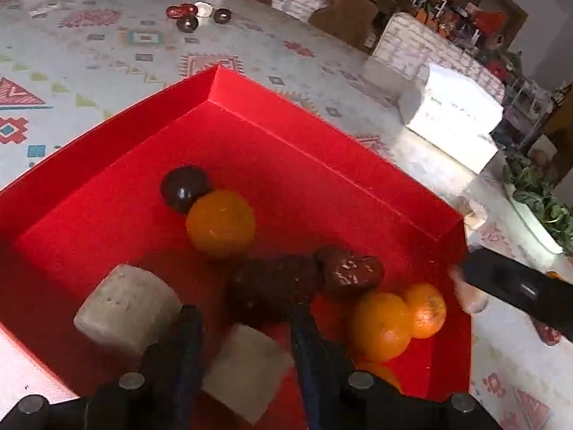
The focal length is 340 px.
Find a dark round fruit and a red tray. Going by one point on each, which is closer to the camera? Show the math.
Dark round fruit: at (184, 185), depth ~ 16.6 cm
Red tray: at (39, 245), depth ~ 13.9 cm
Depths: 13.9 < 16.6
Closer to the camera: red tray
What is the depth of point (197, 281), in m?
0.158
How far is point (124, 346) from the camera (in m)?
0.102
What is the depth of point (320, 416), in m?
0.066
